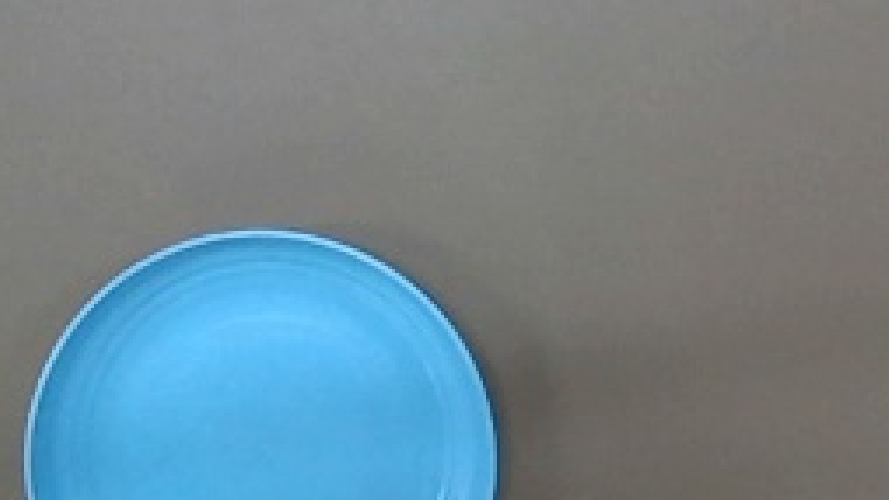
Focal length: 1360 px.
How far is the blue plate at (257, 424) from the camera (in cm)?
57.4
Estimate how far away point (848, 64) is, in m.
0.600
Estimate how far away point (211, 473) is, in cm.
59.0
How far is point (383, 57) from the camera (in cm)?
59.1
